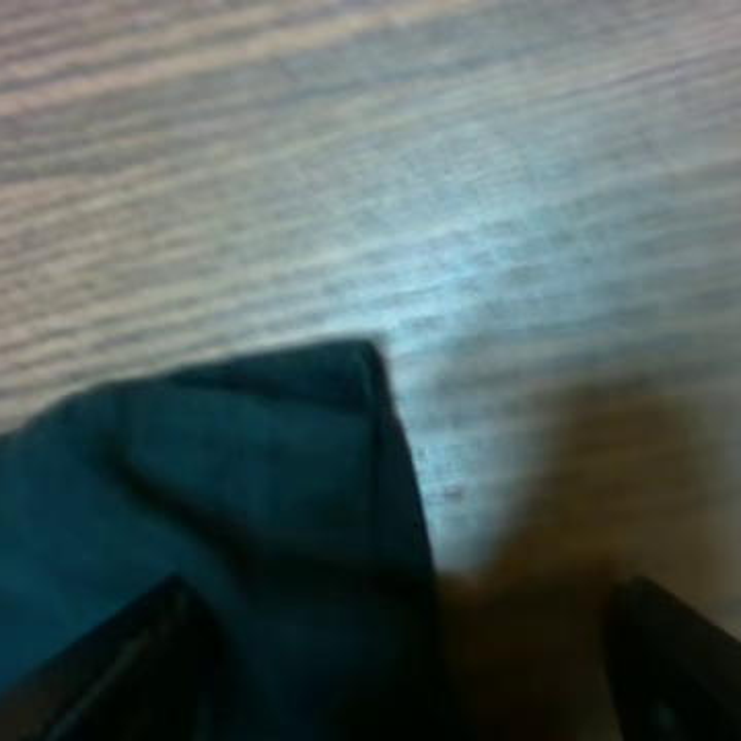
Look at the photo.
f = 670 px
The gap between the jaw tips and the cloth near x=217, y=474 is about 0.037m.
